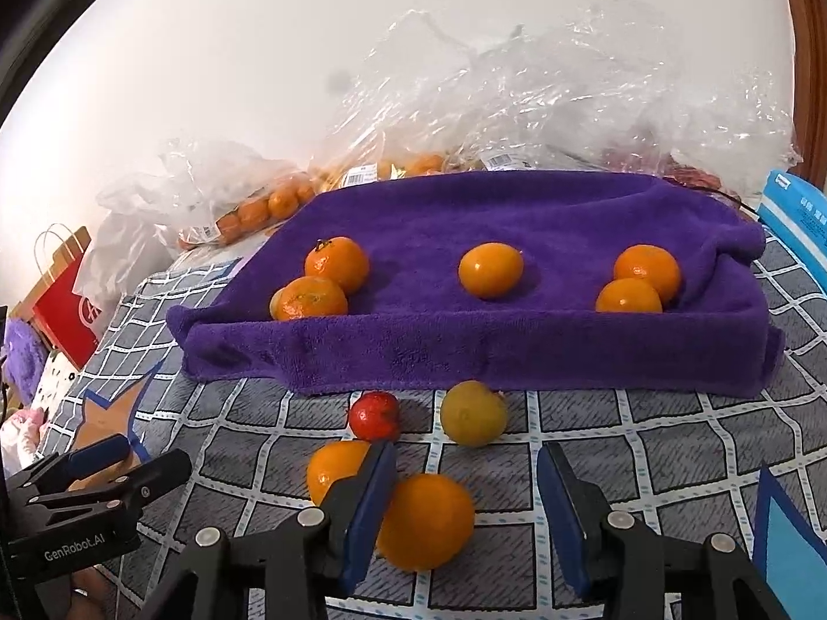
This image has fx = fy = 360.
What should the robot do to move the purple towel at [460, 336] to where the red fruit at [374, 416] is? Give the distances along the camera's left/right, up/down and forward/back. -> 3.6 cm left, 3.3 cm down, 0.8 cm back
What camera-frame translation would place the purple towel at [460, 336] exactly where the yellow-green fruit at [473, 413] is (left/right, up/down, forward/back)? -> 0.5 cm right, 3.1 cm down, 1.3 cm back
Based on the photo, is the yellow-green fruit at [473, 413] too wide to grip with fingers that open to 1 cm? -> yes
